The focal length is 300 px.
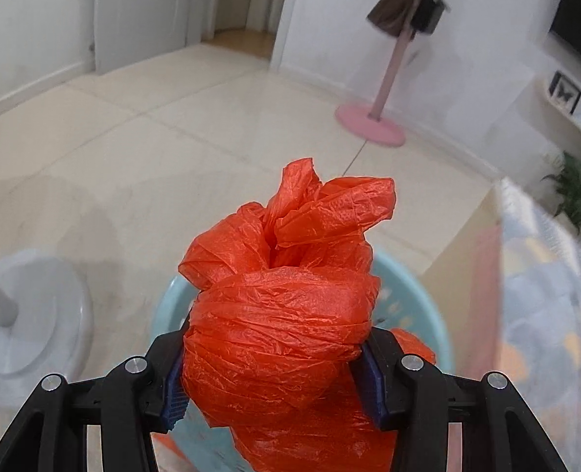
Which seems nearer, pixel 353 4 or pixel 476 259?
pixel 476 259

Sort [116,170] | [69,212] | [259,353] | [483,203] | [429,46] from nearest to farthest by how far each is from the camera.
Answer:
[259,353]
[483,203]
[69,212]
[116,170]
[429,46]

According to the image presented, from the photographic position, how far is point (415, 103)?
138.2cm

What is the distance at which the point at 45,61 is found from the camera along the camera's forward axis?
37.46 inches

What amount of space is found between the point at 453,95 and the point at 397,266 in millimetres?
1401

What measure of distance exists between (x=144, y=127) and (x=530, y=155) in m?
1.838

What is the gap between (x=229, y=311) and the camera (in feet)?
0.296

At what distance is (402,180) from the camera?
1.094 metres

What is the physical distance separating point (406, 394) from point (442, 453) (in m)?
0.023

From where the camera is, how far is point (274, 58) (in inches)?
61.81

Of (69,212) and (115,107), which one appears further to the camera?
(115,107)

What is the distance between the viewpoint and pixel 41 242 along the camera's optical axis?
0.562m

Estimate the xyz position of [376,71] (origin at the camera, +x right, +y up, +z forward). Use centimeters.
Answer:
(45.9, 85.6, 136.7)

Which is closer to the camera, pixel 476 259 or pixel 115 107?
pixel 476 259

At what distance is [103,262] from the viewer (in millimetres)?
583

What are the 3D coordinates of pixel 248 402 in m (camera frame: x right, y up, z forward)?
(-0.012, -0.048, 0.077)

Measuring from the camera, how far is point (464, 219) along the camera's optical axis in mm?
1044

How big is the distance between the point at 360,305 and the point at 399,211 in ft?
3.079

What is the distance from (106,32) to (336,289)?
1.817m

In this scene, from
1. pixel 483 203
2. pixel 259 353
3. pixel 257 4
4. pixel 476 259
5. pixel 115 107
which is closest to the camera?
pixel 259 353

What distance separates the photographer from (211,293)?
9.9 centimetres

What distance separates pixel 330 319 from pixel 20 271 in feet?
2.367

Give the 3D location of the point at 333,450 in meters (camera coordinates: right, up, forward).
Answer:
(0.015, -0.071, 0.082)
